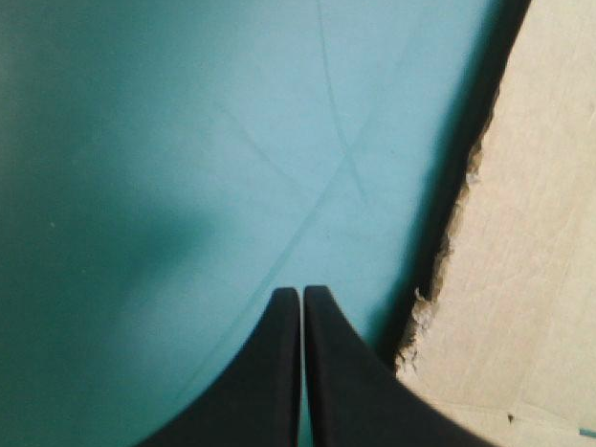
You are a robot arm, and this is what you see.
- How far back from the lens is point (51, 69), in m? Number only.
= 0.157
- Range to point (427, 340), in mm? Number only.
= 228
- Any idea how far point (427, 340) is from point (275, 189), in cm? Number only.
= 10.5
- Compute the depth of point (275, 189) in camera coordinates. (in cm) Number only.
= 19.2
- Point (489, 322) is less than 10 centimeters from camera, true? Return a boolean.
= false
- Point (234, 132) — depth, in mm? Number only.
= 182
